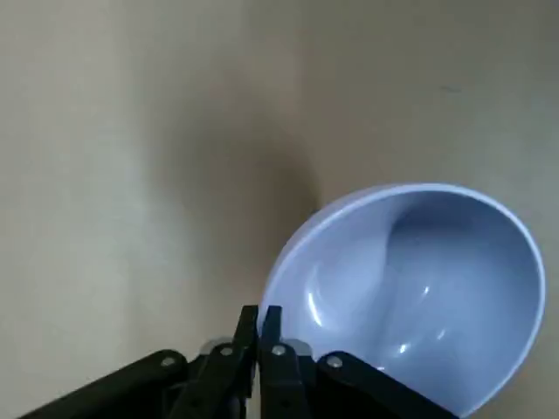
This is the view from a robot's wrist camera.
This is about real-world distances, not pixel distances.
1. Tell me the distance between point x=293, y=324 and point x=418, y=102.
17.3 cm
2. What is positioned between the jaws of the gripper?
The rim of a bowl is positioned between the gripper's jaws.
3. Nearer to camera: point x=237, y=78, or point x=47, y=379?
point x=237, y=78
4. Distance between point x=47, y=379 and the bowl at x=410, y=289 please
29.2 cm
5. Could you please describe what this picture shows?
The picture shows a black two-jawed gripper at the rim of a shiny, empty, pale lavender or white bowl, against a plain beige surface with a soft shadow.
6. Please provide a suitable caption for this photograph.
A robotic gripper meets the edge of an empty bowl.
